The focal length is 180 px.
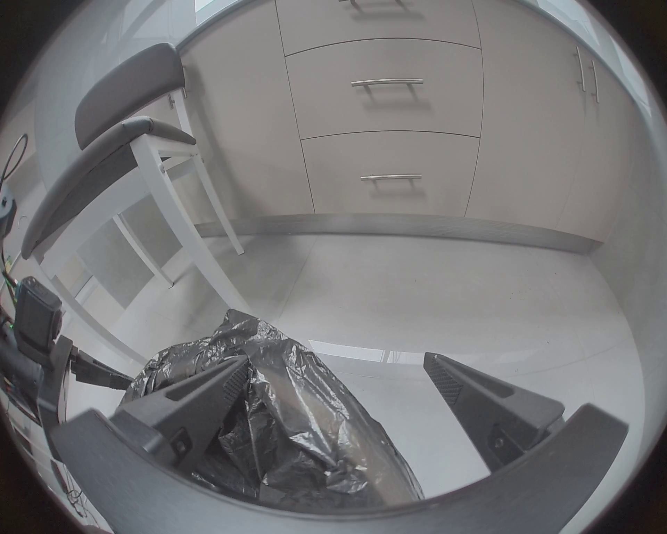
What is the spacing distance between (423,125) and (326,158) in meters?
0.256

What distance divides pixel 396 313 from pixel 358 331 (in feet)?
0.317

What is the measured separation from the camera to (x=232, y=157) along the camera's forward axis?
18.34 inches

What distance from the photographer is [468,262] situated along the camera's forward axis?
0.464 m

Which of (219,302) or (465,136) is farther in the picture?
(219,302)

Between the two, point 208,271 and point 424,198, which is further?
point 424,198

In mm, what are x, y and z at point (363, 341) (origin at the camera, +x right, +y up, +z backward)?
(60, -150, -347)

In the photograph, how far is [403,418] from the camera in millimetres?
232

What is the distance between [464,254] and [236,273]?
75.0 centimetres

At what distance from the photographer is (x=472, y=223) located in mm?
490

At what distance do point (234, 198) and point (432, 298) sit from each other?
698 millimetres

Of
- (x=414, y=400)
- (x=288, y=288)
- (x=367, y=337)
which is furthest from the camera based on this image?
(x=288, y=288)

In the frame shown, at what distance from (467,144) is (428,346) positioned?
0.468 m

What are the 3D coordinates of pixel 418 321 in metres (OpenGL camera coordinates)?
(0.184, -0.117, -0.361)

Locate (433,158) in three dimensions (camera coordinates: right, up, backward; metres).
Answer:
(0.242, 0.267, -0.365)

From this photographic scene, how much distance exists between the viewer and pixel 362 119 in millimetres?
345

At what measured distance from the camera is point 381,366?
0.305 m

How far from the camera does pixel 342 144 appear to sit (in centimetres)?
39.6

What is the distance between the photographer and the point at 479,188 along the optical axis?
0.376 meters

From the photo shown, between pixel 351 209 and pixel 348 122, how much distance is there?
24.0 cm

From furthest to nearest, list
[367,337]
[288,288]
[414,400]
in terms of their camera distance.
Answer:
[288,288] > [367,337] > [414,400]

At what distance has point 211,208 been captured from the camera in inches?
24.19

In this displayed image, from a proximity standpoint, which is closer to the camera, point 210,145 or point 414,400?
point 414,400
